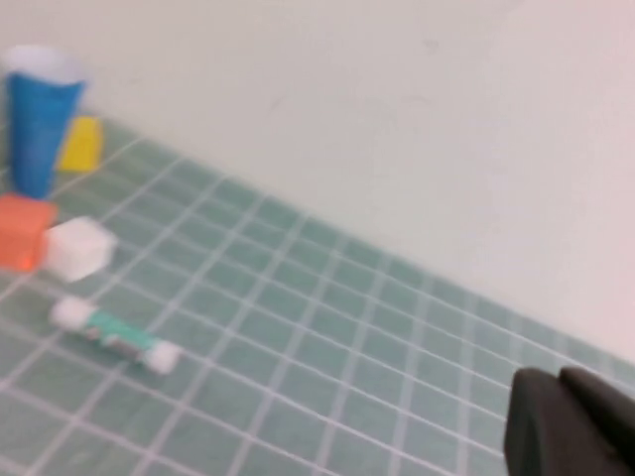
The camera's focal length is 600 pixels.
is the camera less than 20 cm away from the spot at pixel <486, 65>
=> No.
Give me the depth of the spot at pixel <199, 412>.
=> ~36.0 cm.
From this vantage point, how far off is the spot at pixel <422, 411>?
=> ~42.4 cm.
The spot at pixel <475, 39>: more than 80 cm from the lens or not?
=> No.
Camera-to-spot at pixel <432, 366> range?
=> ~46.6 cm.
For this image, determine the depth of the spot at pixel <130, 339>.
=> ~36.8 cm.
